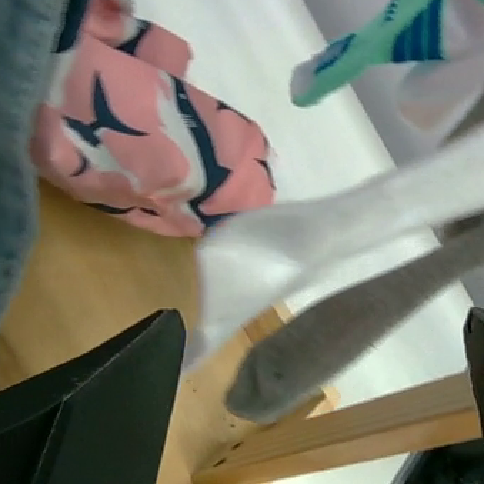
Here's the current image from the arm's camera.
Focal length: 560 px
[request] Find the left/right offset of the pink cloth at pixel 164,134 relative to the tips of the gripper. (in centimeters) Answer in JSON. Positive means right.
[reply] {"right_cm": -9.9}
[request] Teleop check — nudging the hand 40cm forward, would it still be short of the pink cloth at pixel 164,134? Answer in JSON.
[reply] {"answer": false}
